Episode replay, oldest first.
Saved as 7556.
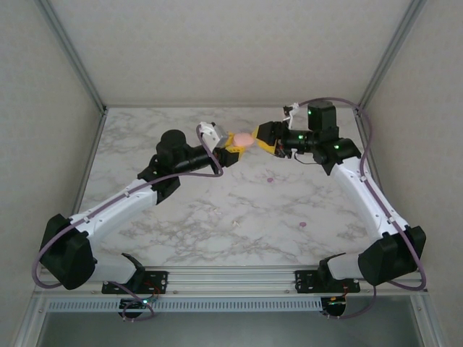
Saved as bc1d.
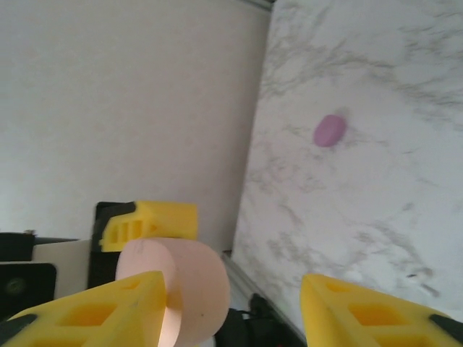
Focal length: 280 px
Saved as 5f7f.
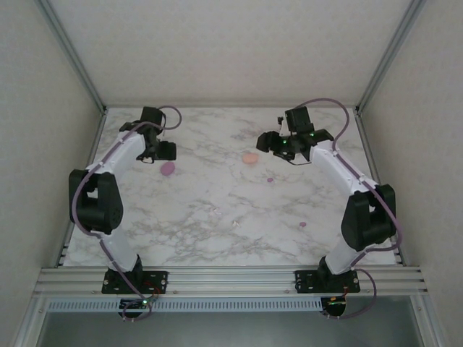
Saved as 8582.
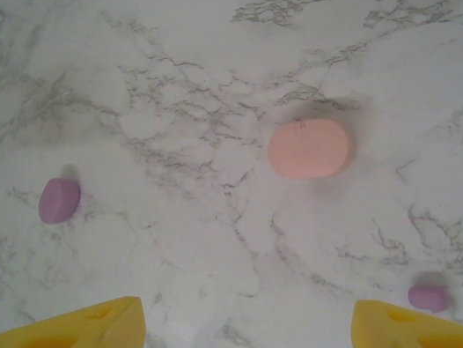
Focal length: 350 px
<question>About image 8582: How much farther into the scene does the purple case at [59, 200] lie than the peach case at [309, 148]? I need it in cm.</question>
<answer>Looks like 17 centimetres.</answer>
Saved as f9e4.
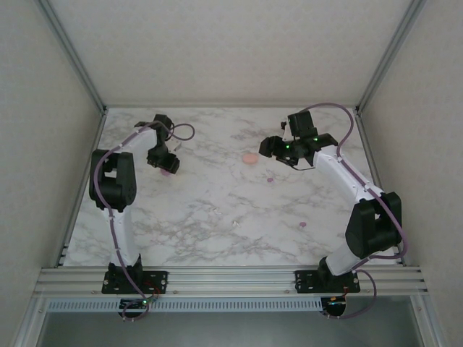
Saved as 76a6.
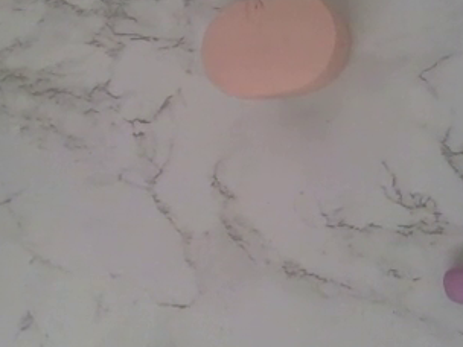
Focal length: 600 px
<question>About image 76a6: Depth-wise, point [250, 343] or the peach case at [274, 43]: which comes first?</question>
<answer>The peach case at [274, 43], I think.</answer>
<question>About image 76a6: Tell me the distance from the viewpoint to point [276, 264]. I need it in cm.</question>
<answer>27 centimetres, roughly.</answer>
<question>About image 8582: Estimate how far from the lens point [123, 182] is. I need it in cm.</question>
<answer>About 38 centimetres from the camera.</answer>
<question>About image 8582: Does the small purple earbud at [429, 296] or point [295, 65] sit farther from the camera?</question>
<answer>Point [295, 65] sits farther back.</answer>
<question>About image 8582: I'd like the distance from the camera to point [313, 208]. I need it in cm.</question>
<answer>Its depth is about 26 centimetres.</answer>
